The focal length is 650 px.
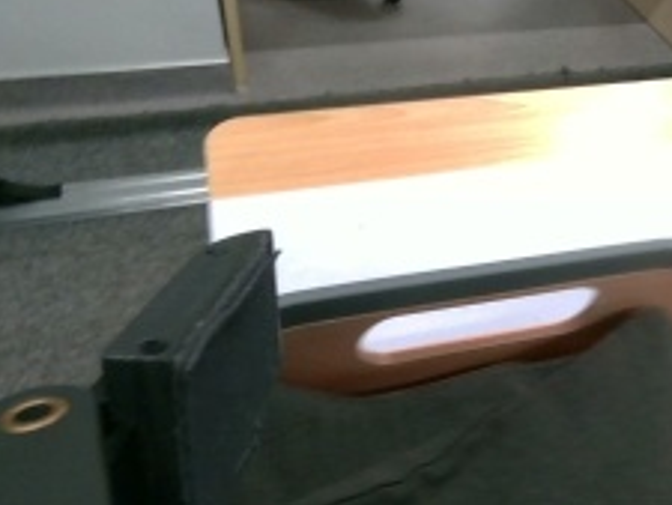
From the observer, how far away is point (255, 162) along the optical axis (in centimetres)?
39.9

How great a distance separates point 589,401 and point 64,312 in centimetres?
101.6

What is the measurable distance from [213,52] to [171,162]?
0.262 m

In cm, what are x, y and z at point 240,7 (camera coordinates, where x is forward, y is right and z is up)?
(169.5, -24.1, 63.3)

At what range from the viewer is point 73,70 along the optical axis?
134.4 centimetres

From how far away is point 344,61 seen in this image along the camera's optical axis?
5.026 ft

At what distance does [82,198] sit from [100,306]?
248 mm

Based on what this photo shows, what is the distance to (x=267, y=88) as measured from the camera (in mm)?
1462

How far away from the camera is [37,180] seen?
49.83 inches

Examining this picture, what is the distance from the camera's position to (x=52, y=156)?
1.306m

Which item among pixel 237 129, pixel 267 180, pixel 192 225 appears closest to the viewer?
pixel 267 180

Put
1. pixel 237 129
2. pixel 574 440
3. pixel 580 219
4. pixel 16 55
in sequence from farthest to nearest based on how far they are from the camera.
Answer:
pixel 16 55
pixel 237 129
pixel 580 219
pixel 574 440

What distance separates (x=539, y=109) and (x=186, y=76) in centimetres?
118.8

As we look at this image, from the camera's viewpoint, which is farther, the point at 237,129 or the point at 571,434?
the point at 237,129

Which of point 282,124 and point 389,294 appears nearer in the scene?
point 389,294

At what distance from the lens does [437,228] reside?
33.4 cm

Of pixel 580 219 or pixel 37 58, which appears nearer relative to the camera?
pixel 580 219

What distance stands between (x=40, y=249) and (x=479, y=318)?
1.074m

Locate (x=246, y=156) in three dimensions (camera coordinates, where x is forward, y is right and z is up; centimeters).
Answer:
(40.3, -5.3, 5.8)

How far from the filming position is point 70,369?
100.3 centimetres

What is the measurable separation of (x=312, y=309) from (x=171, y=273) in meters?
0.961

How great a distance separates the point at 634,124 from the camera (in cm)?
42.5

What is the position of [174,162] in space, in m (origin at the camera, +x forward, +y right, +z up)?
(1.295, -0.305, 0.174)
